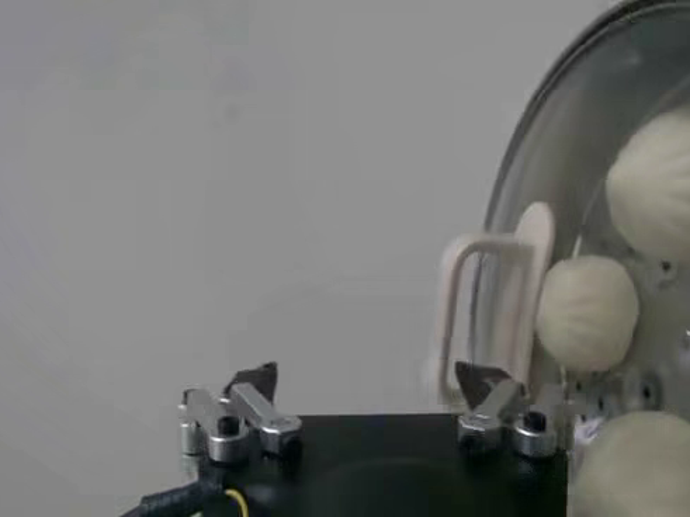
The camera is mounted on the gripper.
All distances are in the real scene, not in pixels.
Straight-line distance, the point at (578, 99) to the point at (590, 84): 1 centimeter.
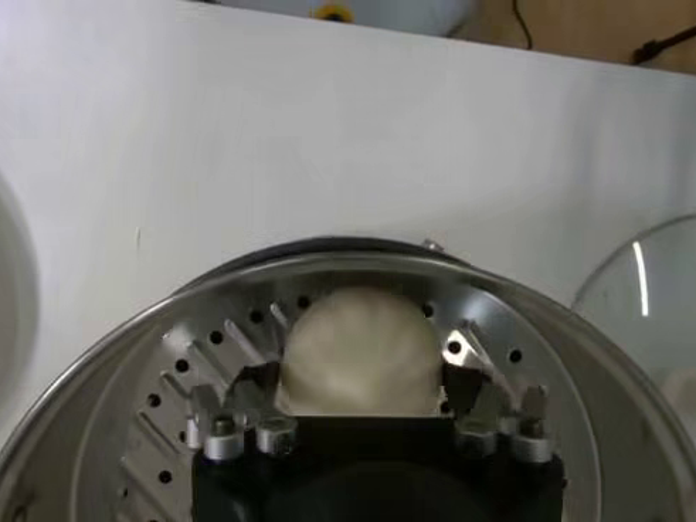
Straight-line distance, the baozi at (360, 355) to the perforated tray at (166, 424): 11 centimeters.
